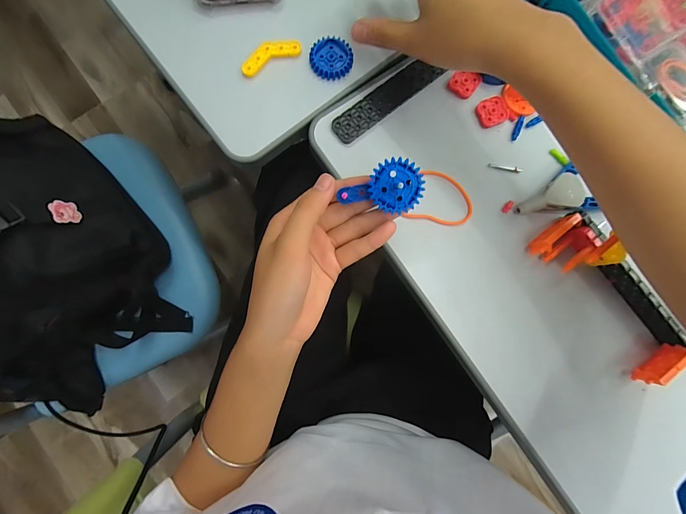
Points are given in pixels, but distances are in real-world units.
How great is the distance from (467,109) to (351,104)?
0.359 ft

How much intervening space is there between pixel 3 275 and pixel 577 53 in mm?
536

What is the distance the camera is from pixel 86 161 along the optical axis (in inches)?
19.36

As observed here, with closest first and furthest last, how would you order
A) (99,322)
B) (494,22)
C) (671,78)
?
(494,22) → (671,78) → (99,322)

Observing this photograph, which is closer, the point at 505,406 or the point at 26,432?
the point at 505,406

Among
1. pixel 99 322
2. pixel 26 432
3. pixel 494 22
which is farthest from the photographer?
pixel 26 432

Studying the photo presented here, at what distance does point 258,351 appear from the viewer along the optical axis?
9.54 inches

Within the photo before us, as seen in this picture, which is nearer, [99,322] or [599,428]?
[599,428]

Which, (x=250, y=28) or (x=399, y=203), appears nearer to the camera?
(x=399, y=203)

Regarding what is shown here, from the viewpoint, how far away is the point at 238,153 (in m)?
0.308

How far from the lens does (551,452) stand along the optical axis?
293 millimetres

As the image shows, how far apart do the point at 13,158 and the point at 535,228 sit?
59.4 centimetres

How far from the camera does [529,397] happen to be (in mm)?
297

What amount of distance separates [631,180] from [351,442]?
0.996ft

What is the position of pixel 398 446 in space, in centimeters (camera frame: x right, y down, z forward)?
(5.4, 18.4, 33.2)

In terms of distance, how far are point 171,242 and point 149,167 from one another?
13.9 cm

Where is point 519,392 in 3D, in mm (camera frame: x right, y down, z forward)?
(153, 118, 298)

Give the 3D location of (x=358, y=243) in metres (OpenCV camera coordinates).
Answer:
(0.012, -0.011, 0.264)

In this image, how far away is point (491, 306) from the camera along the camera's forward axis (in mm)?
308

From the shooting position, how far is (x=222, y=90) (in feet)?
1.033

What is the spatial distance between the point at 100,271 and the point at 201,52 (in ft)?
0.993

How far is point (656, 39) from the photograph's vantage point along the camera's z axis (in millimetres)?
300

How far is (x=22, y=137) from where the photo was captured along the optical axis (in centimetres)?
44.0
